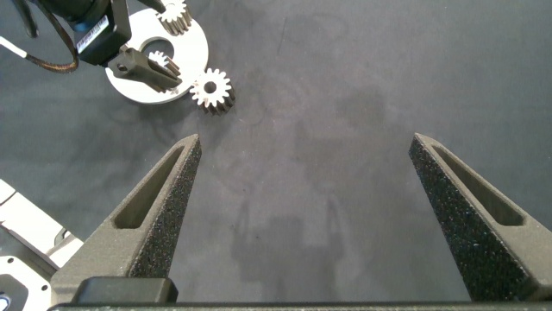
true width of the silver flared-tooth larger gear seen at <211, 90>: 5.0 centimetres
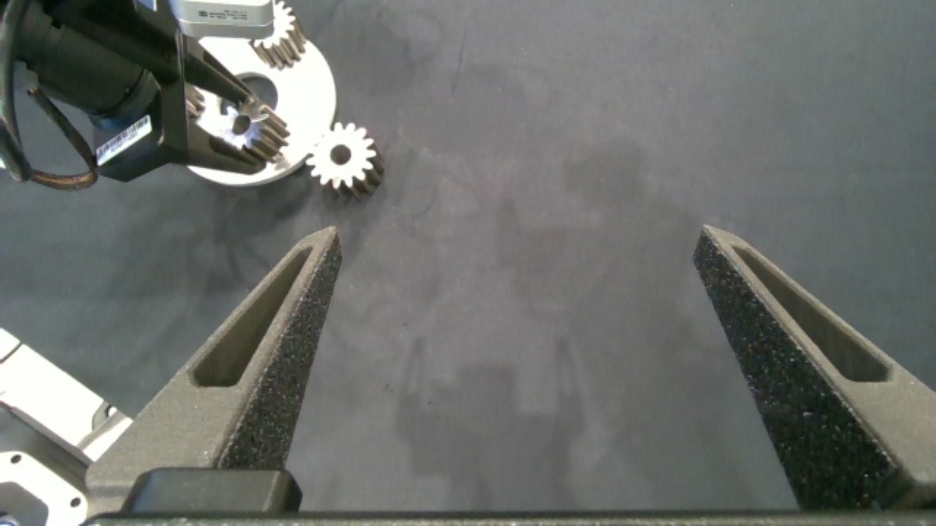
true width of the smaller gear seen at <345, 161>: 5.4 centimetres
